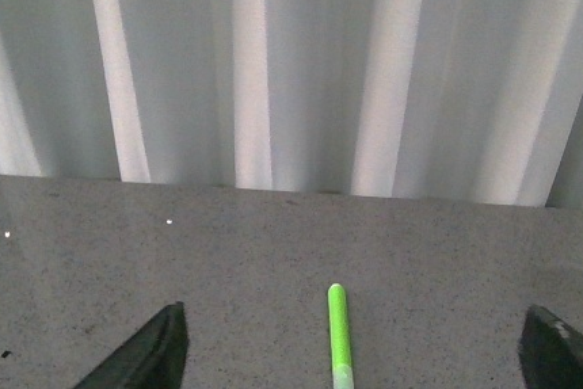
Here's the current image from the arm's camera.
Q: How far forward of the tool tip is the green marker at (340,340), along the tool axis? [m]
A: Approximately 0.258 m
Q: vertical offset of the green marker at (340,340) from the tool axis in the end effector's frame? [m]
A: Down by 0.247 m
